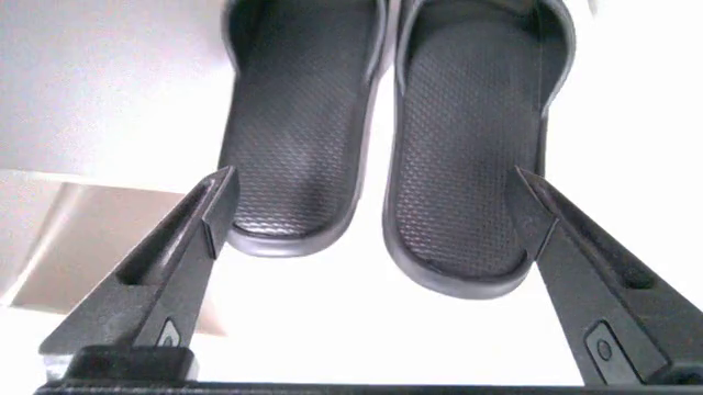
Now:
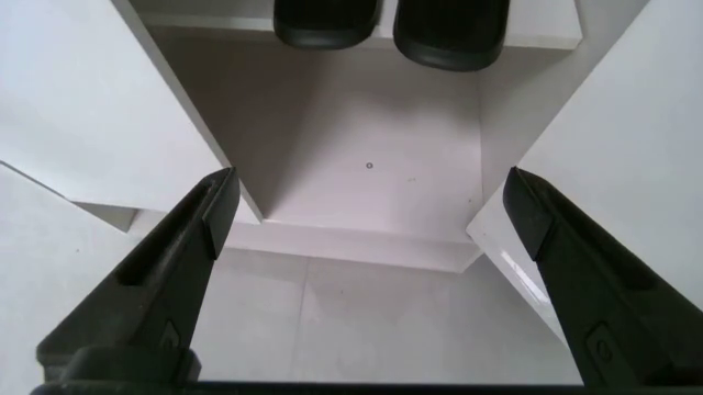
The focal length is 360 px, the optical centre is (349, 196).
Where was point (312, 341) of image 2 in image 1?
out of view
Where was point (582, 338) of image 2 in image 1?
on the gripper
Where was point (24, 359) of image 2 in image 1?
out of view
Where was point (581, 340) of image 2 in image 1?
on the gripper
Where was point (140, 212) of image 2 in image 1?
hidden
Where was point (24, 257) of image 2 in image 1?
out of view
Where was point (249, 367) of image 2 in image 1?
out of view
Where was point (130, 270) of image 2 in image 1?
on the gripper
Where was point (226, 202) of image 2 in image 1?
on the gripper
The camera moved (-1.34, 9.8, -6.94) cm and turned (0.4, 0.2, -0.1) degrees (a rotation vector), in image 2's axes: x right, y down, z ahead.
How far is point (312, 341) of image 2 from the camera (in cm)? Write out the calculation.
In image 1: out of view, so can't triangulate
Depth ≈ 45.0 cm
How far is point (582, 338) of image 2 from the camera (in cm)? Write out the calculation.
In image 1: it moves with the camera, so can't triangulate
Depth ≈ 8.6 cm
